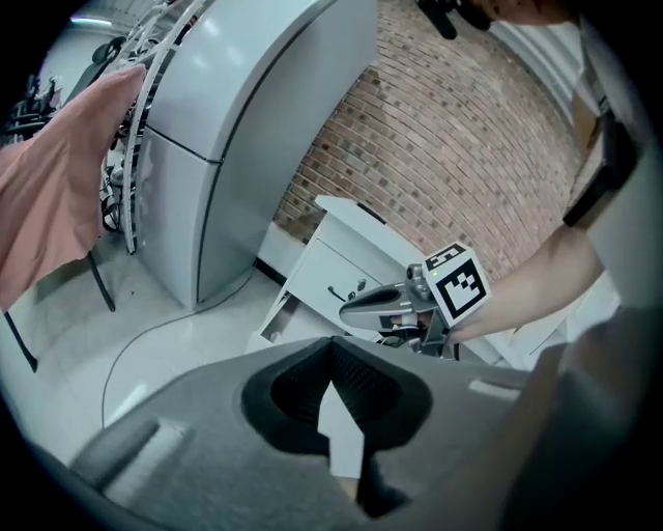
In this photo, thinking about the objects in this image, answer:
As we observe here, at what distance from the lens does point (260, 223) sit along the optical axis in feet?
2.621

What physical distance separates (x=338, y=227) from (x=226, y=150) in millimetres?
368

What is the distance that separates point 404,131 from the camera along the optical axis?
624 millimetres

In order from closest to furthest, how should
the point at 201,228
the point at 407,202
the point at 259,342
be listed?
1. the point at 259,342
2. the point at 201,228
3. the point at 407,202

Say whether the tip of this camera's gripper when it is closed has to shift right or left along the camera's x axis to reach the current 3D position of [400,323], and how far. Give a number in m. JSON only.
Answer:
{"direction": "right", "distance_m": 0.078}

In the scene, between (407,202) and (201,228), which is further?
(407,202)

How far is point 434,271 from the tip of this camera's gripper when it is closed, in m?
0.120

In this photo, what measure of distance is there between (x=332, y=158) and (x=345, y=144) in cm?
10.3

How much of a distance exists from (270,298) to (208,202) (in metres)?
0.718

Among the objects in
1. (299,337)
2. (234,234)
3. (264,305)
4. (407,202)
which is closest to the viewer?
(299,337)

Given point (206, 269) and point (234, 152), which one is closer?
point (234, 152)

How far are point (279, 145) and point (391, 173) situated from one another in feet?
1.843

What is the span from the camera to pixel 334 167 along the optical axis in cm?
77.5

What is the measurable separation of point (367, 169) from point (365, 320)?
80.7 cm

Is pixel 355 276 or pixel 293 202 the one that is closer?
pixel 355 276

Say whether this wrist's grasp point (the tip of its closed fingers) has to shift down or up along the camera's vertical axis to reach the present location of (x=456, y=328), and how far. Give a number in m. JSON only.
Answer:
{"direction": "down", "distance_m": 0.027}

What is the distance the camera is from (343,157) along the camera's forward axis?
0.744m

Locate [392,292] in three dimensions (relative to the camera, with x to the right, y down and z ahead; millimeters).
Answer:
(87, 42, 219)

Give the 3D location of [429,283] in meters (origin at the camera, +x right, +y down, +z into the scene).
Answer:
(0.100, 0.020, 0.147)

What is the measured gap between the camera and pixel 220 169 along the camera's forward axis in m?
0.340

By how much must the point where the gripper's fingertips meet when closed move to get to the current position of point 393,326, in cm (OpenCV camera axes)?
(6.9, 2.6, 7.5)

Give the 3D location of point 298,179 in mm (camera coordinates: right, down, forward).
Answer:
(-198, -492, 838)

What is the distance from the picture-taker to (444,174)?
66.5 centimetres

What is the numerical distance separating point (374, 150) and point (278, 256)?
0.861 metres

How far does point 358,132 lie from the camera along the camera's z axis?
67.4cm

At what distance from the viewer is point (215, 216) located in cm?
44.5

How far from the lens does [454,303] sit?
0.462 feet
